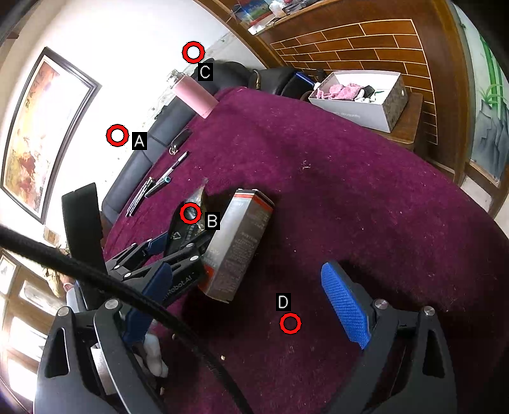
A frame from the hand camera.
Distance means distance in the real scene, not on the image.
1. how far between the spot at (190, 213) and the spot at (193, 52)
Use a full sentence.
The spot at (193, 52) lies at a distance from the spot at (190, 213) of about 1723 millimetres.
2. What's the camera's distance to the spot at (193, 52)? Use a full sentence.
The spot at (193, 52) has a depth from the camera of 1230 millimetres.
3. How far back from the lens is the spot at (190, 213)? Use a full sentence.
The spot at (190, 213) has a depth from the camera of 206 millimetres.
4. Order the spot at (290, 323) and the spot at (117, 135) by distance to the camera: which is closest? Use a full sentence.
Comparing how far the spot at (290, 323) and the spot at (117, 135) are from the camera, the nearer is the spot at (290, 323).
